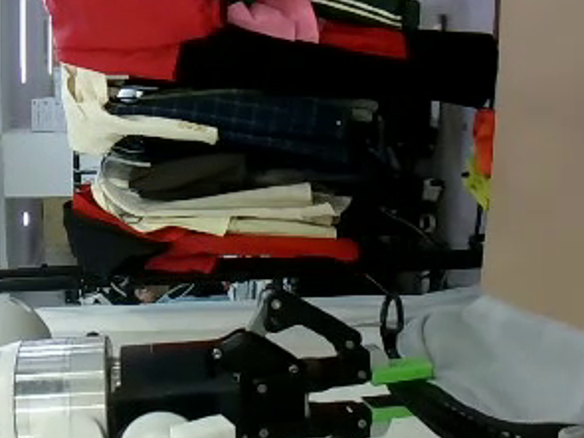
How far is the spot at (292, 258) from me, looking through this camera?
Depth: 220 centimetres.

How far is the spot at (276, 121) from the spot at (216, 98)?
About 16 centimetres apart.

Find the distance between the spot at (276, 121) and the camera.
Estimated at 180 centimetres.

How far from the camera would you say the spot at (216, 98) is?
176 centimetres.

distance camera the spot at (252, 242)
About 201 centimetres from the camera.

